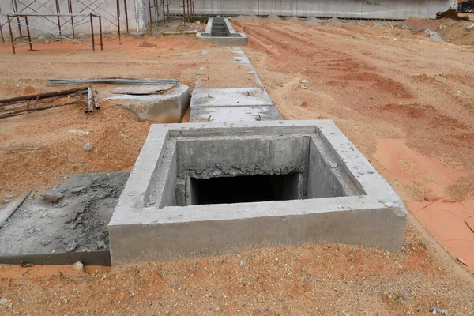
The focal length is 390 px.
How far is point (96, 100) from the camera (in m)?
7.195
